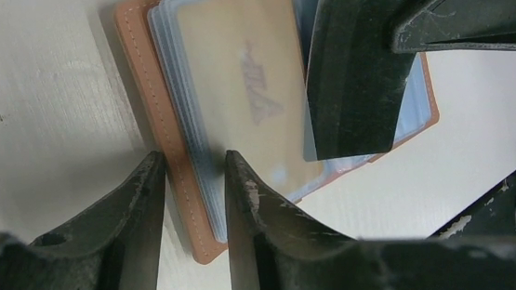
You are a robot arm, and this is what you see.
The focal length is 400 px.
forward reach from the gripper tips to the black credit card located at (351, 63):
43 mm
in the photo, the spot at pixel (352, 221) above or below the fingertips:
below
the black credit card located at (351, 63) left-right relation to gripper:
right
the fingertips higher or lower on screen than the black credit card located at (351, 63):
lower
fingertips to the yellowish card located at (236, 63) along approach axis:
29 mm
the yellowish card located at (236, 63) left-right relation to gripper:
right
